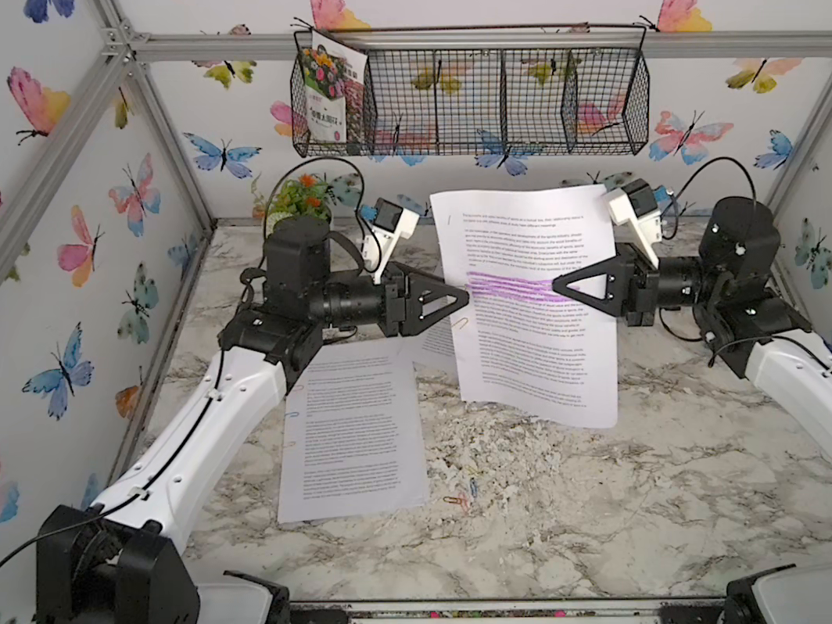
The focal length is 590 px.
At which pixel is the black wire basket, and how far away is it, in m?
(416, 91), 1.001 m
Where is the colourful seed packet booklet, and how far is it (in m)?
(327, 83), 0.916 m
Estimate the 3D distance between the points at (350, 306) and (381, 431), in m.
0.36
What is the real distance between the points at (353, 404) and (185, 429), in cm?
50.0
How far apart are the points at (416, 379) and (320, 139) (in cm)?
43.1
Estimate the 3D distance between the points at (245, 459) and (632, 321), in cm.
63.5
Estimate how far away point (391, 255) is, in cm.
65.3
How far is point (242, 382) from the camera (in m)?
0.52
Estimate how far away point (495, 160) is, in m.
1.17
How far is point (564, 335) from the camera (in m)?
0.69
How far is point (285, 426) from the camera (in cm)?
94.1
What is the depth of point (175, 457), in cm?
45.8
